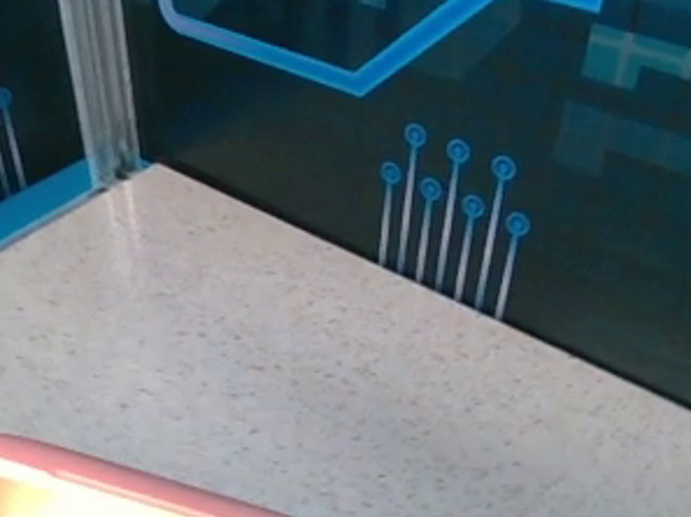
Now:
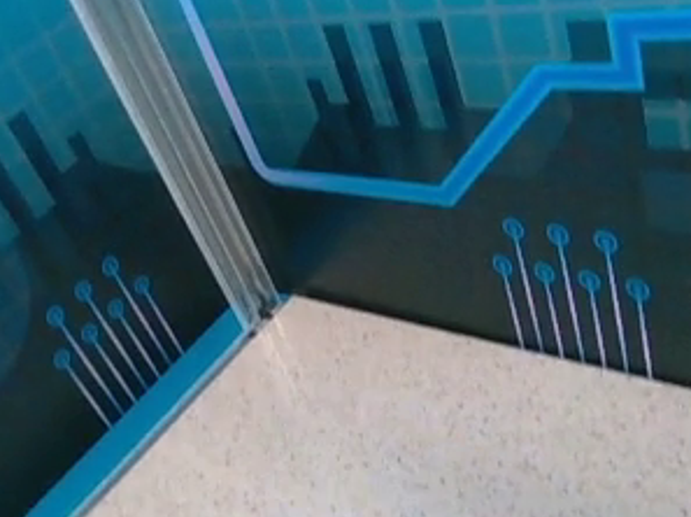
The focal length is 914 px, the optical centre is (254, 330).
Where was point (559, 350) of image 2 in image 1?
[417, 274]
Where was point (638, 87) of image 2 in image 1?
[594, 8]
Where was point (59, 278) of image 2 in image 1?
out of view
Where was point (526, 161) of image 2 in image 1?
[454, 64]
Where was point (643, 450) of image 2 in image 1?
[479, 380]
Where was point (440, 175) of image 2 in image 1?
[359, 61]
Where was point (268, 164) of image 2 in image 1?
[177, 7]
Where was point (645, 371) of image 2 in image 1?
[494, 312]
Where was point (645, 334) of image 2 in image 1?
[509, 272]
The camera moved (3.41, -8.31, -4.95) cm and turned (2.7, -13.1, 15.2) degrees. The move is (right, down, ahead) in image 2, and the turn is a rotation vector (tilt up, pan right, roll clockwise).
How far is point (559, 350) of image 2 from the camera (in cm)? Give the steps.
In image 1: (417, 274)
Lens distortion: small
With the camera's turn undone = (417, 274) rotated by (-2.7, 13.1, -15.2) degrees = (626, 242)
Shift in y = 242 - 350 = -108 px
Pixels from centre = 242 - 330 = -88 px
Depth = (focal length × move down - pixels from centre × move ahead) / shift = (914 × (-8.31) - (-88) × (-4.95)) / (-108) = (-7595.34 - 435.6) / (-108) = -8030.94 / (-108) = 74.4 cm
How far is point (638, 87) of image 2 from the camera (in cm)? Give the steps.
In image 1: (594, 8)
Lens distortion: small
With the camera's turn undone = (594, 8) rotated by (-2.7, 13.1, -15.2) degrees = (741, -90)
Shift in y = -90 - 87 = -177 px
Pixels from centre = -90 - 330 = -420 px
Depth = (focal length × move down - pixels from centre × move ahead) / shift = (914 × (-8.31) - (-420) × (-4.95)) / (-177) = (-7595.34 - 2079) / (-177) = -9674.34 / (-177) = 54.7 cm
